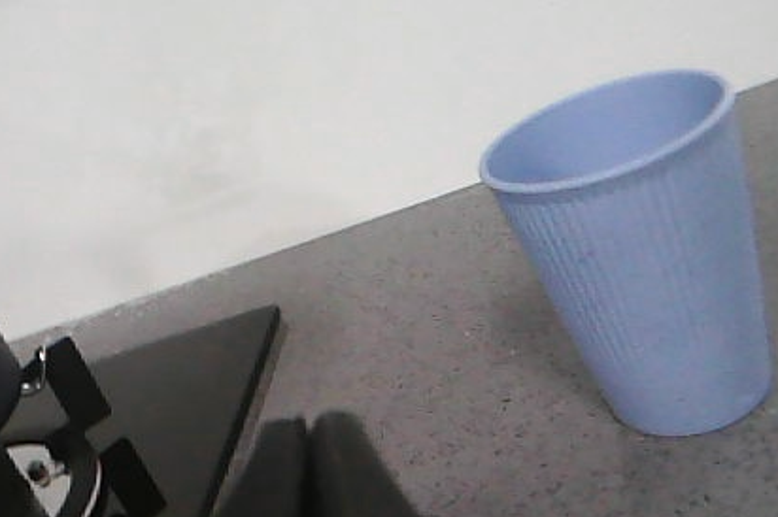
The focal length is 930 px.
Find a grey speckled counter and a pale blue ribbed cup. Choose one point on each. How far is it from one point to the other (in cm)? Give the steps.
Grey speckled counter: at (501, 348), depth ~ 41.9 cm
Pale blue ribbed cup: at (642, 253), depth ~ 28.1 cm
Difference in the image plane ~ 4.8 cm
Depth difference = 41.9 - 28.1 = 13.8 cm
Straight-line distance = sqrt(difference in the image plane**2 + depth difference**2) = sqrt(4.8**2 + 13.8**2) = 14.6 cm
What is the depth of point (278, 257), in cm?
62.8
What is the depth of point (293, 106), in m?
0.598
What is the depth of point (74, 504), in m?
0.423
